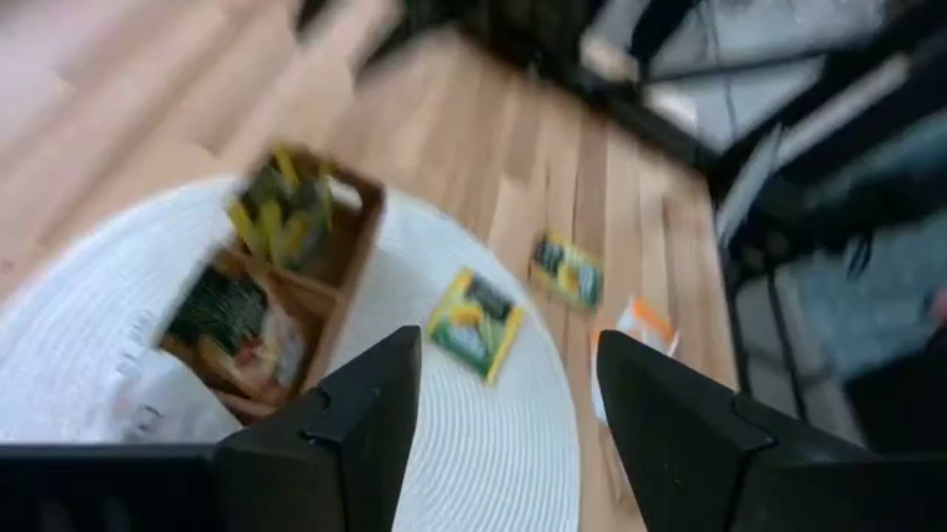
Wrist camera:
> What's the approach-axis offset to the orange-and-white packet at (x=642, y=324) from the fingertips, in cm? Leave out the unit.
33.3
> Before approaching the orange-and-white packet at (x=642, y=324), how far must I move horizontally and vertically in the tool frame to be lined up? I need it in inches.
right: 6.1 / down: 6.2
